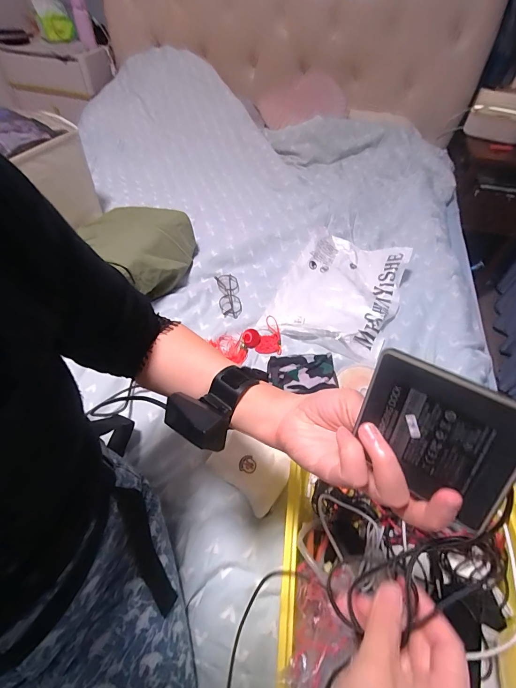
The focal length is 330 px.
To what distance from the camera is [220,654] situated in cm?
42.2

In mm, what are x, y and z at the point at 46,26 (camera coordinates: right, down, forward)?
(-1106, -1662, 1752)

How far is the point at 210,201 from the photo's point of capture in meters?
1.130

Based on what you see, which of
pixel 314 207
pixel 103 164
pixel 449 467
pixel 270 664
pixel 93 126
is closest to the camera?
pixel 449 467

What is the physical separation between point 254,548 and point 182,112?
1613 mm

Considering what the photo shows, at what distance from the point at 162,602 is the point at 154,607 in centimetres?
1.2

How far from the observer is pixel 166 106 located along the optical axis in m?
1.431

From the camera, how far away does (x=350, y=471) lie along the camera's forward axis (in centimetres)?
21.0

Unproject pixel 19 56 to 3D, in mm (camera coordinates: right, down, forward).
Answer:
(-1176, -1419, 1653)

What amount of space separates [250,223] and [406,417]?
941 millimetres

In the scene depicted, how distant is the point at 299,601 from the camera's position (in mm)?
405

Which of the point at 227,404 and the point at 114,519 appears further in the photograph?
the point at 114,519

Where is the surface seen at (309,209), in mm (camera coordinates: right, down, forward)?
(170, -442, 1097)

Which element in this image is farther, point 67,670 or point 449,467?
point 67,670

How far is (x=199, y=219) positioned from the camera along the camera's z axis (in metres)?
1.056

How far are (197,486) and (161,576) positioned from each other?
13.8 centimetres

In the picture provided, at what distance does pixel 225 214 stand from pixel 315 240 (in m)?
0.324

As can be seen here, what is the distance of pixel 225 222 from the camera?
1.032 metres

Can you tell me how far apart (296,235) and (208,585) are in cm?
83.0

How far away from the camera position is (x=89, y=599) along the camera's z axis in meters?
0.357

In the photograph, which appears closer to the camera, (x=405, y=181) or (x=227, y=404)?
(x=227, y=404)

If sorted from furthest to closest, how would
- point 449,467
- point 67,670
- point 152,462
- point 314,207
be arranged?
point 314,207 → point 152,462 → point 67,670 → point 449,467

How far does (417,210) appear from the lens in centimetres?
106.5
